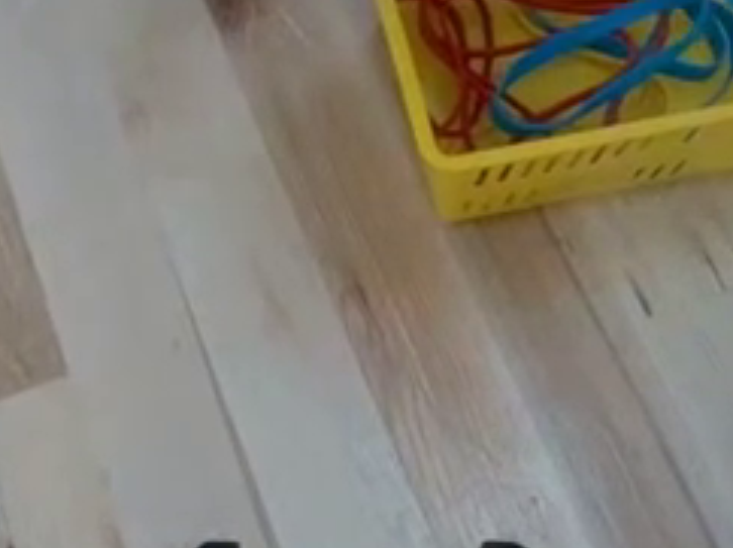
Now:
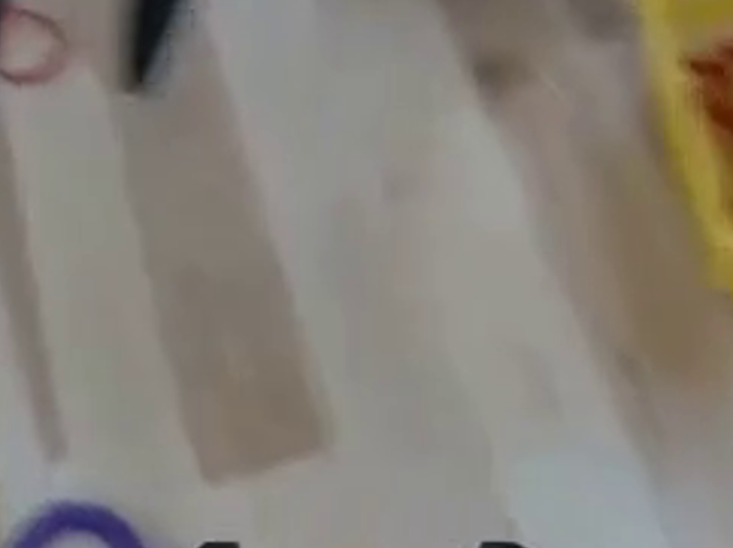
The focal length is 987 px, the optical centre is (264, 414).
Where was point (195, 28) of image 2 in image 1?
out of view
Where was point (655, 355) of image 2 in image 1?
[380, 275]
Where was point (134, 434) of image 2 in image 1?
out of view
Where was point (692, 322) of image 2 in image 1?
[413, 243]
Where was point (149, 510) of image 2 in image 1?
out of view
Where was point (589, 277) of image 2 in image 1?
[318, 200]
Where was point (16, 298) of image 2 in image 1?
out of view
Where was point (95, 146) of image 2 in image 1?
out of view
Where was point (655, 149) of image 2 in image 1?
[380, 78]
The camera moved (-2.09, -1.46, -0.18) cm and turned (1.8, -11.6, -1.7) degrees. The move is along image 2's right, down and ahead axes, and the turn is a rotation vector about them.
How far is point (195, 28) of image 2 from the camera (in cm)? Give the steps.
Match in image 1: out of view, so can't triangulate
Estimated depth: about 39.7 cm
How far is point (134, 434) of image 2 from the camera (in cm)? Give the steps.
Match in image 1: out of view, so can't triangulate
Estimated depth: about 34.1 cm
